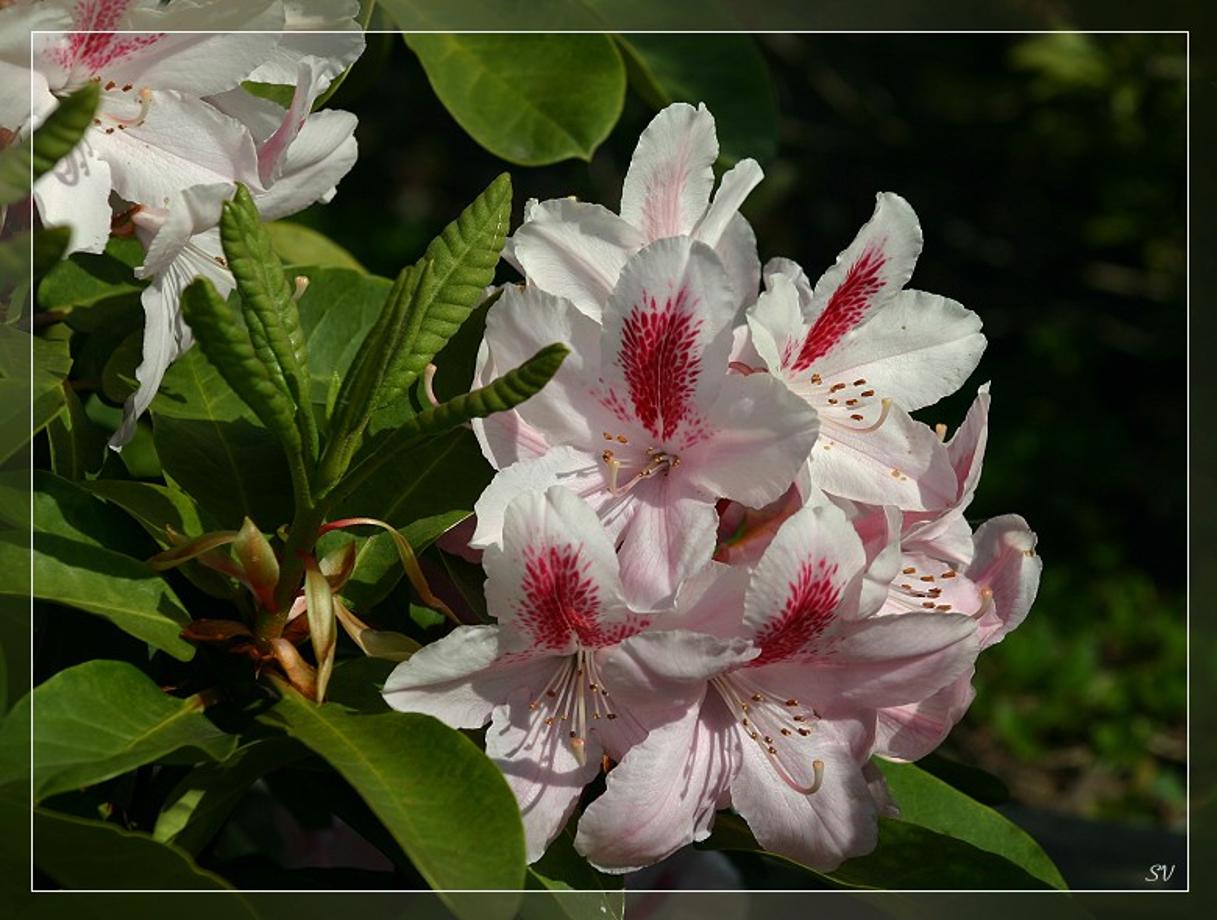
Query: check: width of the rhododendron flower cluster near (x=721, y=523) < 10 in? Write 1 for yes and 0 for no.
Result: 1
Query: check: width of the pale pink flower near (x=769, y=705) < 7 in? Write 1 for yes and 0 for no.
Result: 1
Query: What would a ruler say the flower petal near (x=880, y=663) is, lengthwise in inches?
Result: 1.7 in
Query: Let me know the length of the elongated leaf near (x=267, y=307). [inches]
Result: 2.1 in
